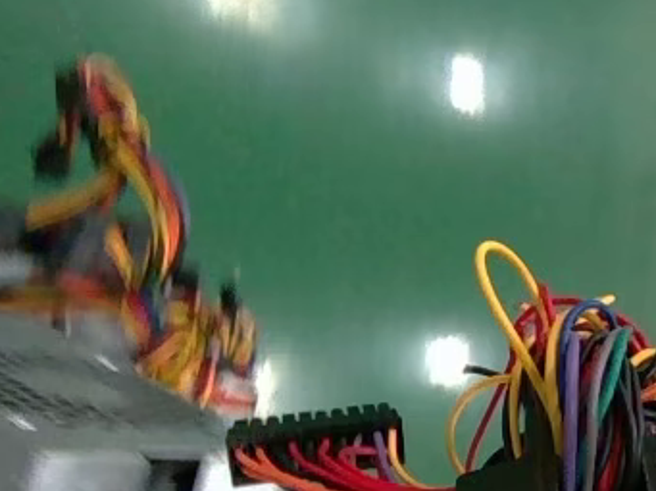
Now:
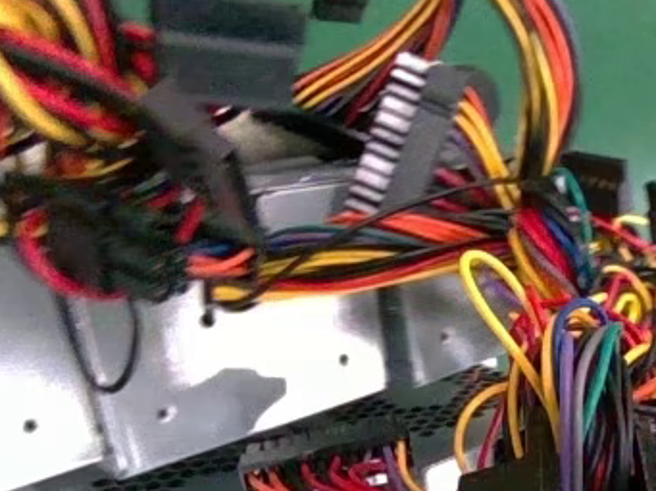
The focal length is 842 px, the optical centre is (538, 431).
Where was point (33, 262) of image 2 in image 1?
out of view
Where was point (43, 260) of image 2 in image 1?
out of view
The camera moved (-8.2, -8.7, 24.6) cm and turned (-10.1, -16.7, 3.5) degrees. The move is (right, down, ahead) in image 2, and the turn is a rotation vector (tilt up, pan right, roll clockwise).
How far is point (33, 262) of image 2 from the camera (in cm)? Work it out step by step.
In image 1: out of view, so can't triangulate
Depth by eye ≈ 12.4 cm
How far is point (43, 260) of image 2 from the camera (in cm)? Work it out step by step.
In image 1: out of view, so can't triangulate
Depth by eye ≈ 12.4 cm
